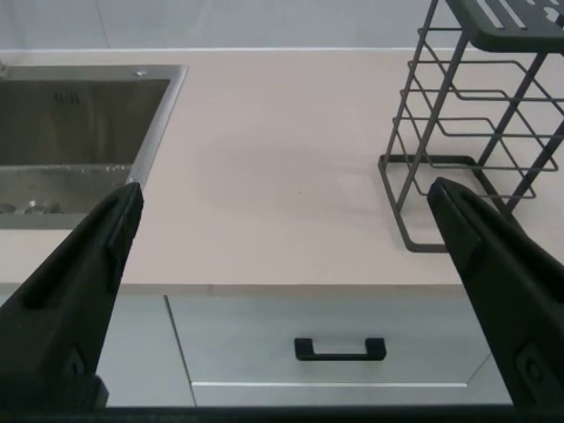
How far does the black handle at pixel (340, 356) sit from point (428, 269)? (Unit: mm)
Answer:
150
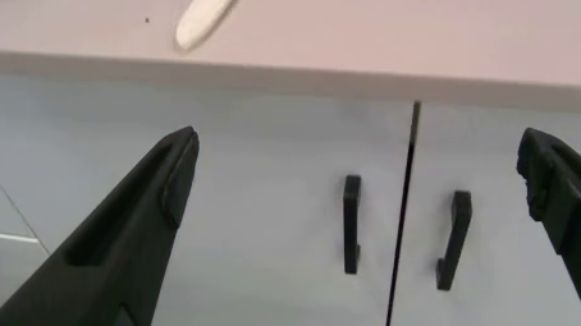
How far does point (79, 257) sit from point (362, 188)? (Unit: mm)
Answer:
226
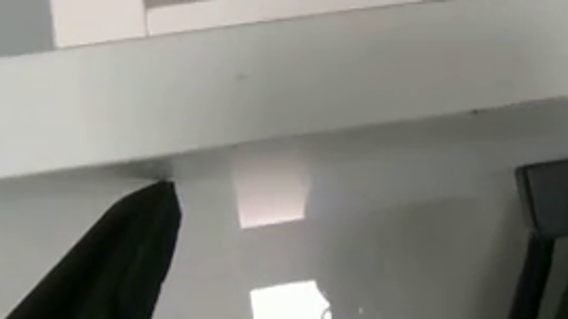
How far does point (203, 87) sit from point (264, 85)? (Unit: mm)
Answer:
10
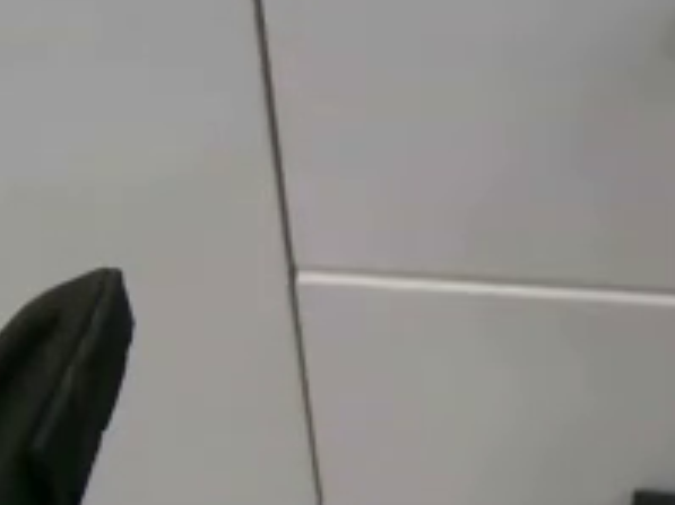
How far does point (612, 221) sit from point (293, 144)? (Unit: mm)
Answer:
111
